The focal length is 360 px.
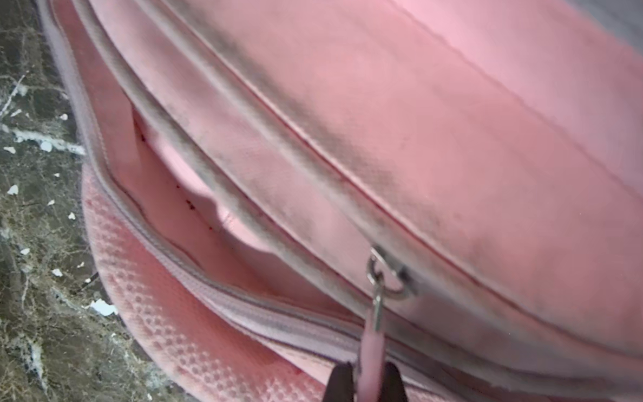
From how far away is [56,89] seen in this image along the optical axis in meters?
0.23

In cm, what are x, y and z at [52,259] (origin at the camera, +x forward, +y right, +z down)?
(23.8, -15.8, 3.1)

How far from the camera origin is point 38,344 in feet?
0.81

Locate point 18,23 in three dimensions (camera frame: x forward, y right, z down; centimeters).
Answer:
(23.0, -17.8, -10.0)

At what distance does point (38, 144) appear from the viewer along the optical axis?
23.3 centimetres

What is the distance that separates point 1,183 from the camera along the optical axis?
0.24 metres

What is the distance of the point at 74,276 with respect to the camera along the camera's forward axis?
0.768 ft

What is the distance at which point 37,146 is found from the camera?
234 millimetres

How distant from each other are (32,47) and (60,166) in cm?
6.8

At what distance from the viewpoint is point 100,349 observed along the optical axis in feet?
0.77

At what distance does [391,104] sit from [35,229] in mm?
249

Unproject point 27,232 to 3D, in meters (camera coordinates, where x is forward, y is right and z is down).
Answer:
(0.242, -0.176, 0.017)

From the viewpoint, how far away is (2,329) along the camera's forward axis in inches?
10.08

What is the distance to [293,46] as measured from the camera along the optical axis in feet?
0.28
